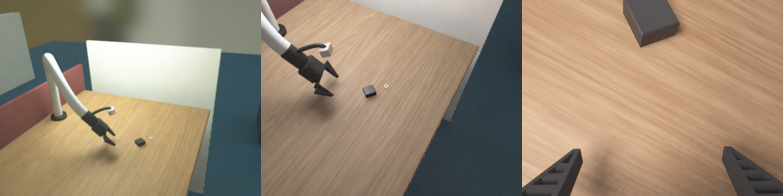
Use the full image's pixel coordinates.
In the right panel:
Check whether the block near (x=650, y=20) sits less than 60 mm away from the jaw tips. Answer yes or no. no
